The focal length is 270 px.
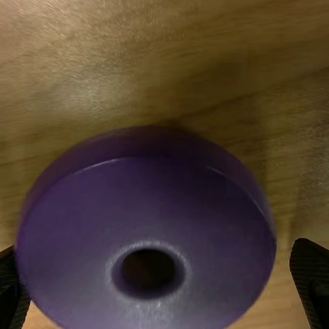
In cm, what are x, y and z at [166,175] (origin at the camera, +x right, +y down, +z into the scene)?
(0.0, 0.3, 6.4)

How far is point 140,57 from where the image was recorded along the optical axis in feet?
0.223

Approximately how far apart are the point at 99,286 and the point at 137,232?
2.1 cm

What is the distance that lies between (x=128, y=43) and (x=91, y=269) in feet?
0.198

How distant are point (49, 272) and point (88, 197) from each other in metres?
0.026

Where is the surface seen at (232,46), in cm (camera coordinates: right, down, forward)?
(1.7, -3.0, 6.8)

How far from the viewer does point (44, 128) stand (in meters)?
0.074

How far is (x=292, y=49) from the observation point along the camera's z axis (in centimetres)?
6.9

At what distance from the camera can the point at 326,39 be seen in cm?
6.9

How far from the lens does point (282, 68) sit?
71 mm

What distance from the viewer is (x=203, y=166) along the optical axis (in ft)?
0.211

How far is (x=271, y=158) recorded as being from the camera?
0.083m

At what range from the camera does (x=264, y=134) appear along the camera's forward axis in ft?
0.260

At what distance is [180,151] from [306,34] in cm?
4.4

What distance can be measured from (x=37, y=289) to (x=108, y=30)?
72mm

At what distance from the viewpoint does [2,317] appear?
0.214 feet

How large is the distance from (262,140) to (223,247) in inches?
1.31

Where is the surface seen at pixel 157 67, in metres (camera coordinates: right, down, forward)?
(-0.002, -0.025, 0.069)
